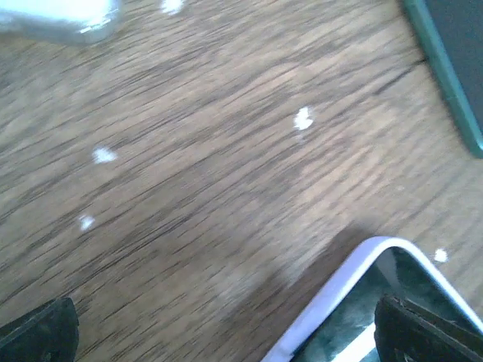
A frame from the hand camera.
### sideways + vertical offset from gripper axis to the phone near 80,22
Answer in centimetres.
4.7 cm left; 8.0 cm up

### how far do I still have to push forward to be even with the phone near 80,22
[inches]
1.8 in

